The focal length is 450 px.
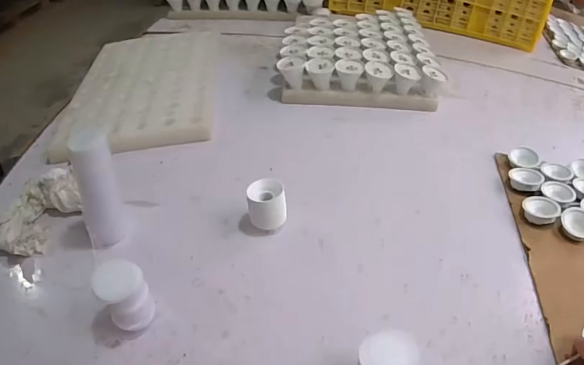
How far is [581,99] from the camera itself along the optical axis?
1200mm

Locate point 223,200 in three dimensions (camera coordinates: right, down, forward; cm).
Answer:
(-11.8, 2.9, 75.9)

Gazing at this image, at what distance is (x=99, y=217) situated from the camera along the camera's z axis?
62.0 cm

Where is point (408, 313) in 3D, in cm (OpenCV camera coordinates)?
(15.8, 18.1, 58.0)

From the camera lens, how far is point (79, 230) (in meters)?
0.703

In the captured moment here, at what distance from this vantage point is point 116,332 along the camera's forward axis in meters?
0.553

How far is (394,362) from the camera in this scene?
465 millimetres

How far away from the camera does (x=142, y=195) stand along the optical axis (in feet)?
2.481

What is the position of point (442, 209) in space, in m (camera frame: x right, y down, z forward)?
(0.266, 0.046, 0.758)

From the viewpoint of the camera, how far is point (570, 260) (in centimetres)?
64.8

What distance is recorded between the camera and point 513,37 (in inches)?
57.70

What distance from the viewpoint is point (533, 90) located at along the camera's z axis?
1.210 m
